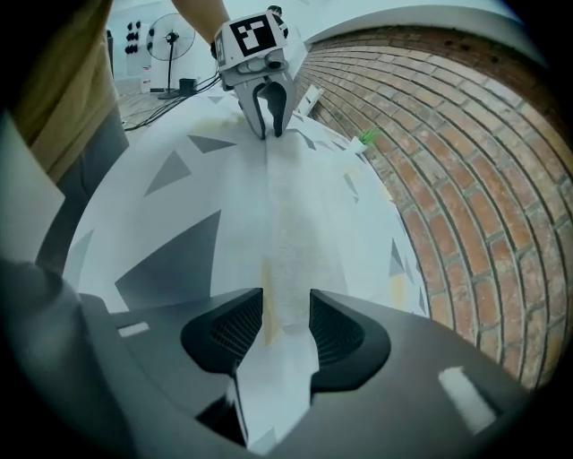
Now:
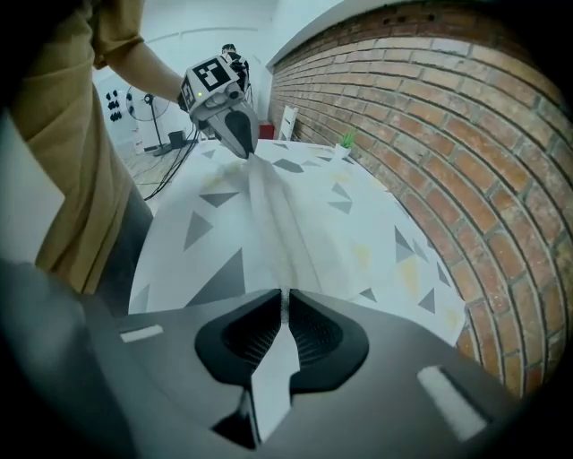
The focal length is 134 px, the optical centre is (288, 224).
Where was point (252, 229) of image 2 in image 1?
[240, 191]
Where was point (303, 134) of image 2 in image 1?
[320, 117]
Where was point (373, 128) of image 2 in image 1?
[397, 135]
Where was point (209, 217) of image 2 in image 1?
[189, 161]
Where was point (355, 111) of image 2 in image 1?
[384, 112]
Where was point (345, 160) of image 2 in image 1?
[357, 156]
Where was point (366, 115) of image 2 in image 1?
[394, 119]
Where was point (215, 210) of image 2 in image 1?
[200, 155]
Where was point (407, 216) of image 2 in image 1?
[404, 232]
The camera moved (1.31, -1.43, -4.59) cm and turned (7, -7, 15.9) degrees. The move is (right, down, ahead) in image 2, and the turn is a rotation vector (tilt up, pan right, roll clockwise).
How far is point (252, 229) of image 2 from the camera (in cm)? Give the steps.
Same point in image 1: (240, 191)
Lens distortion: small
With the camera's turn undone = (240, 191) rotated by (-7, 7, -15.9) degrees = (254, 220)
Shift in y = 220 - 229 = -9 px, too small to triangulate
Depth ≈ 20.5 cm
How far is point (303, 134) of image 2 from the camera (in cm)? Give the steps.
Same point in image 1: (320, 117)
Lens distortion: too large to triangulate
Depth ≈ 89.1 cm
